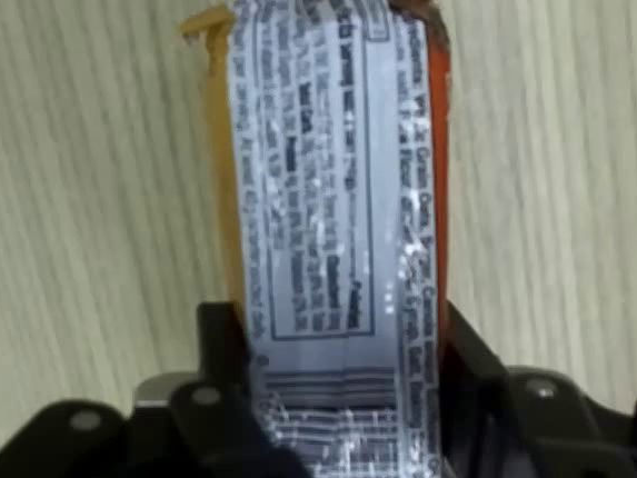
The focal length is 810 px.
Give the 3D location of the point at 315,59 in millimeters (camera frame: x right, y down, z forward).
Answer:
(-1, -30, 139)

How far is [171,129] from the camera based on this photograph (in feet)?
0.650

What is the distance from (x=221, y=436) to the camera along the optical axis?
4.25 inches

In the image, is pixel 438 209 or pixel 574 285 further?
pixel 574 285

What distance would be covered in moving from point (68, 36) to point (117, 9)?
0.013 m

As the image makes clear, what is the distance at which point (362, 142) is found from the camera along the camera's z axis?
14.2cm

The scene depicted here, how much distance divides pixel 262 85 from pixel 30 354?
112 millimetres

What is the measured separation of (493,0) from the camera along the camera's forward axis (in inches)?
7.96

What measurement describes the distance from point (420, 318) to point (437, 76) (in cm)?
4.2

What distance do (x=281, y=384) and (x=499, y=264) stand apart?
9.1cm

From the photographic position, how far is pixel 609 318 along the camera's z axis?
0.232 m

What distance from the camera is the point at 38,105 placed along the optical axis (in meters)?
0.191

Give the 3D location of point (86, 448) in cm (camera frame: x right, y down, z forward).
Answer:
(-3.2, 2.9, 10.7)

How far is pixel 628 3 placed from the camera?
20.8 centimetres

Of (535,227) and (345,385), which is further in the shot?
(535,227)

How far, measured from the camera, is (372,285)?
5.82 inches

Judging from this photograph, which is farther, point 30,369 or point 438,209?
point 30,369
